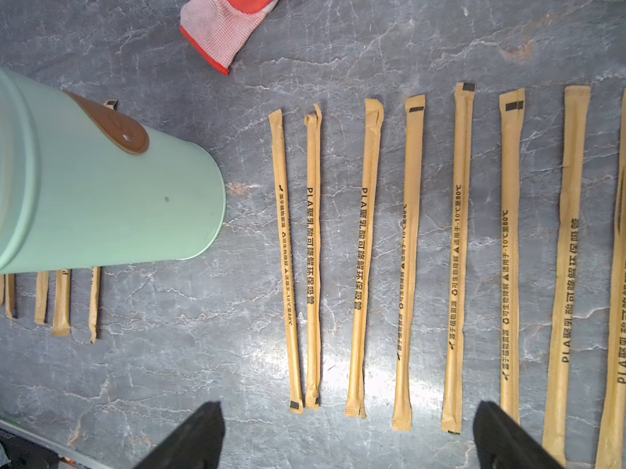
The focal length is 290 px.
| side offset from the fingertips to the mint-green cup | left: 15 centimetres |
| jaw tips to the mint-green cup forward along the gripper's pointing direction | 8 centimetres |
